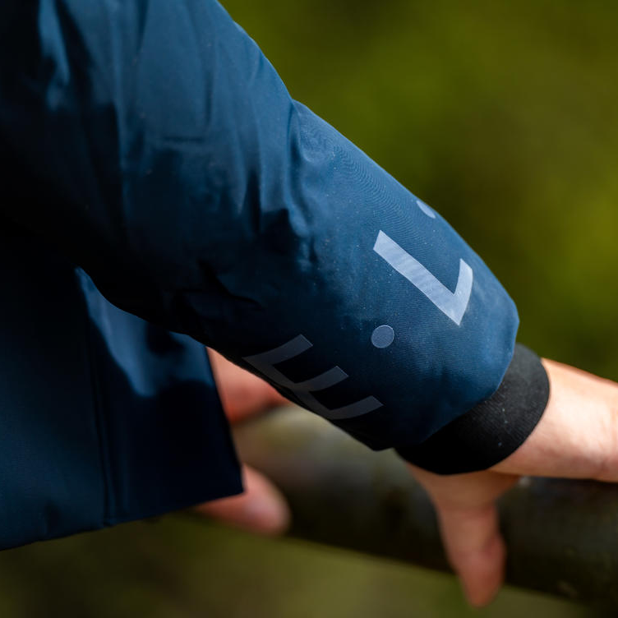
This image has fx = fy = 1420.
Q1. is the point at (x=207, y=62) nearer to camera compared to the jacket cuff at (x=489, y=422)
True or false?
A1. True.

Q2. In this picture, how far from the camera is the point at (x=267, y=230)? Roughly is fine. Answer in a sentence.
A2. From the lens, the point at (x=267, y=230) is about 619 mm away.

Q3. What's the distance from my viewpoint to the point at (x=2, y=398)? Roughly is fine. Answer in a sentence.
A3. Looking through the camera, the point at (x=2, y=398) is about 667 mm away.

